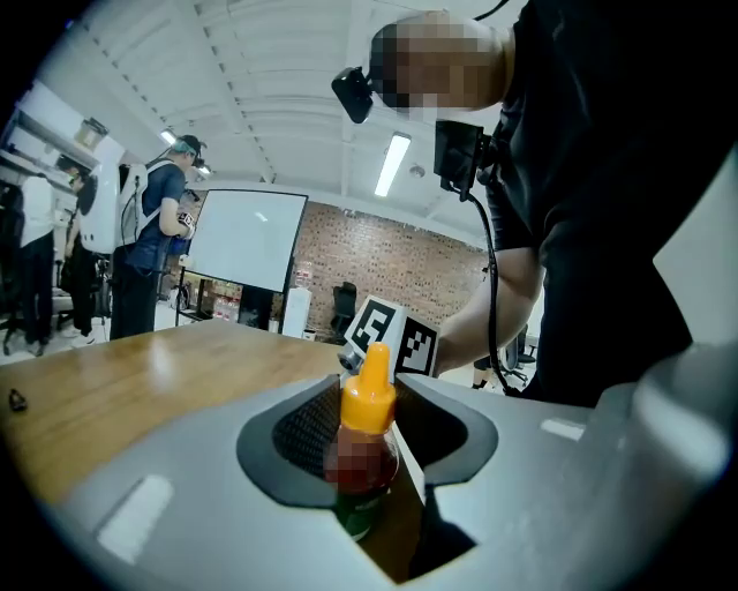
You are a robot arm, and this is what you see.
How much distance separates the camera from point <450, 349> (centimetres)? 22.5 cm
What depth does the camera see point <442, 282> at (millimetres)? 3441 mm
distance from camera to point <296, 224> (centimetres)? 140.5 cm
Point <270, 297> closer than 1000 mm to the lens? Nope
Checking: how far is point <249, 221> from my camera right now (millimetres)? 1377 mm
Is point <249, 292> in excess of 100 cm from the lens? Yep
